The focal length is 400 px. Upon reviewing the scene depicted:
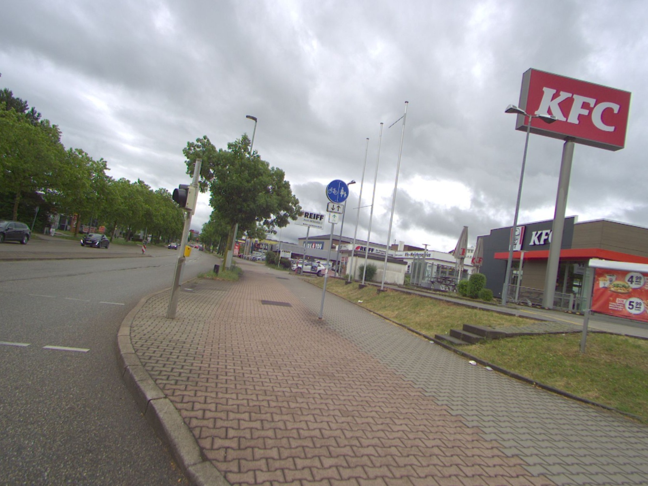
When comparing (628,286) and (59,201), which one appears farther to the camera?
(59,201)

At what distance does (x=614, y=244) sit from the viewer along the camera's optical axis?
72.9ft

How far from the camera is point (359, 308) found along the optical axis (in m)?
14.5

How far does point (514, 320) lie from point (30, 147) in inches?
1739

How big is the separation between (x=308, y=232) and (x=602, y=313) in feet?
112

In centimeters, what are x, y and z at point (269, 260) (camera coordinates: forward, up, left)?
(6384, -273, 864)

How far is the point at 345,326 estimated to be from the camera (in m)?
9.44

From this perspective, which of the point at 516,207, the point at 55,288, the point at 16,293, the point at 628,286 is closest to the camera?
the point at 628,286

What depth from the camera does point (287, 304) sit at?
41.4 feet

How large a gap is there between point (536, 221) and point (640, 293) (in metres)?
23.7

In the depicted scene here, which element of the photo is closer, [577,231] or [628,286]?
[628,286]

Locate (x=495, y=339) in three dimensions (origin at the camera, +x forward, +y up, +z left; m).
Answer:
(8.09, -1.90, -3.51)

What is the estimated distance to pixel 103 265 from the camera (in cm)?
1957

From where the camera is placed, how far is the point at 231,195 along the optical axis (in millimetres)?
21666

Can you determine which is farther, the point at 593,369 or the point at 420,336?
the point at 420,336

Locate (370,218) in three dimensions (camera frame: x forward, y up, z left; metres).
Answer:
(20.78, 1.20, -2.40)

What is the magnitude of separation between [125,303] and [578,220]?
25.4m

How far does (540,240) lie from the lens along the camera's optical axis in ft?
89.9

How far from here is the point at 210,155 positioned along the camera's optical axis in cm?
2892

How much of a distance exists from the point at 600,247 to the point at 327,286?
15.8 meters

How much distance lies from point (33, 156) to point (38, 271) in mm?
33977

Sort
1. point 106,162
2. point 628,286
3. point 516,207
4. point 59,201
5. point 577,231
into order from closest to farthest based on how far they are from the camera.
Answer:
point 628,286, point 516,207, point 577,231, point 59,201, point 106,162

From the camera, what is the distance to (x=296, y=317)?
9923mm
